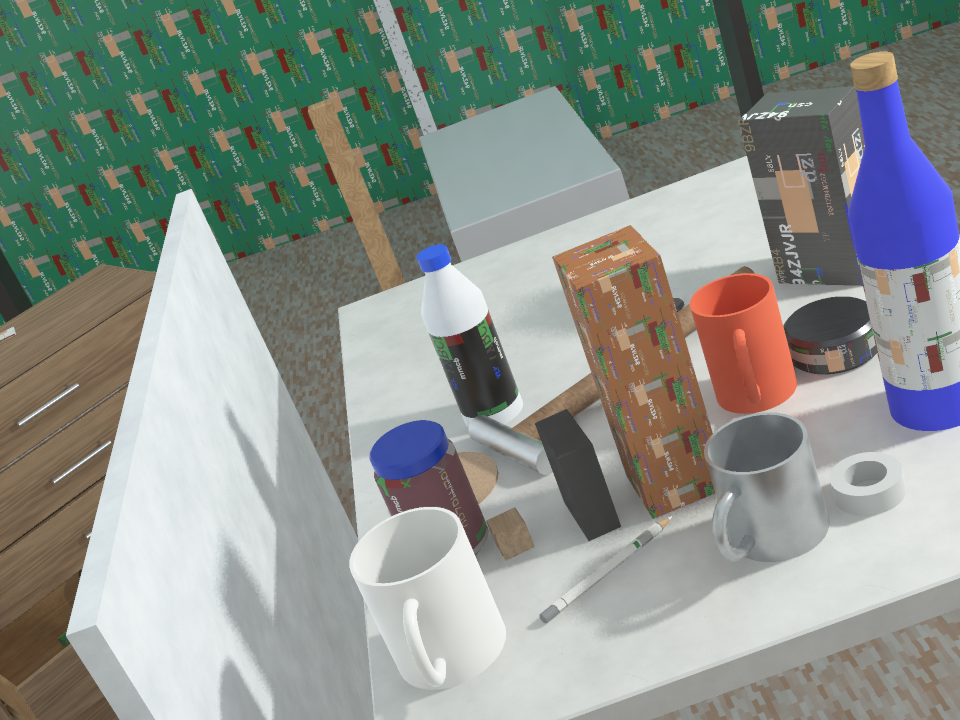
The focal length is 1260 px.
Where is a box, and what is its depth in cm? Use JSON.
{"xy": [578, 474], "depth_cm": 100.3}
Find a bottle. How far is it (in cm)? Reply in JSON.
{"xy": [906, 256], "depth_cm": 93.3}
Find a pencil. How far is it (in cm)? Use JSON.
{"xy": [603, 571], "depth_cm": 98.3}
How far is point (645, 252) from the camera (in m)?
0.942
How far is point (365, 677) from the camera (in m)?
1.496
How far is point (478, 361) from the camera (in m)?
1.201
